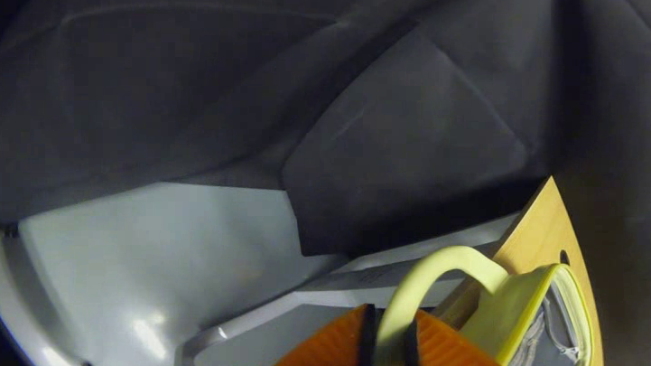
Checking: how far is point column 318, row 340 from my camera right now in cm? -> 10.5
Point column 164, row 300 is it farther from camera than point column 209, row 21? -> yes
What's the depth to point column 181, row 248 in cm? -> 80.4
Roughly how far is point column 164, row 300 from point column 466, row 8 in the actual scene in cm? -> 110.9
What's the distance from my viewpoint to point column 341, row 347 in cm? -> 9.8
How far is point column 596, row 99 from me, looking through this camera in cm? -> 33.3
how far away is point column 596, row 99 from point column 181, row 248
Use cm. -> 112.8
Is distance camera to point column 466, row 8 smaller than 67 cm? -> yes
